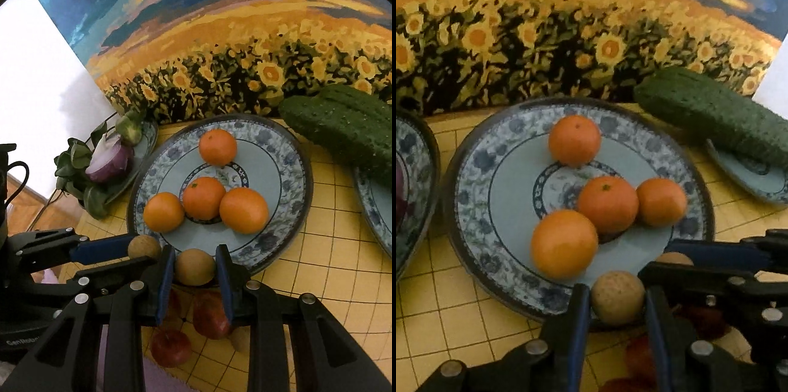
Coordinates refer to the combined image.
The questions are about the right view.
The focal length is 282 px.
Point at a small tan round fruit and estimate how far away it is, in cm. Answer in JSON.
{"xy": [617, 297], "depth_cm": 11.4}
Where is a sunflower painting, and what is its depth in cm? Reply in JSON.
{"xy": [534, 22], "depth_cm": 16.8}
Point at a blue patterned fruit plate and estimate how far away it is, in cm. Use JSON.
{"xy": [475, 193], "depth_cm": 15.8}
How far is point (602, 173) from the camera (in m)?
0.198
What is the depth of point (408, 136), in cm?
15.8
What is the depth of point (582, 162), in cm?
18.6
